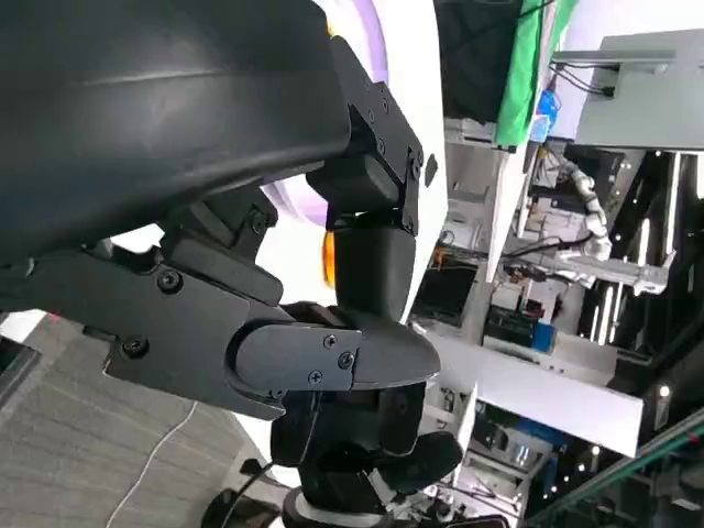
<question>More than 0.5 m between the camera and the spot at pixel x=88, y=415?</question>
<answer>yes</answer>
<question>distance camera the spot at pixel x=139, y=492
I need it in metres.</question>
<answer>1.515 m</answer>
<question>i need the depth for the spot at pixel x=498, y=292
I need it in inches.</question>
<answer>201.7 in</answer>
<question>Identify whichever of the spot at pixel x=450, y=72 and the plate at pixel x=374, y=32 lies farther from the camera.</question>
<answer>the spot at pixel x=450, y=72</answer>
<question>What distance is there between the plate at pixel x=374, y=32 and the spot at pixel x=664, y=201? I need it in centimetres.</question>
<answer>532.7 cm</answer>
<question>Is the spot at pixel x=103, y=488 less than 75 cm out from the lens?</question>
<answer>no</answer>
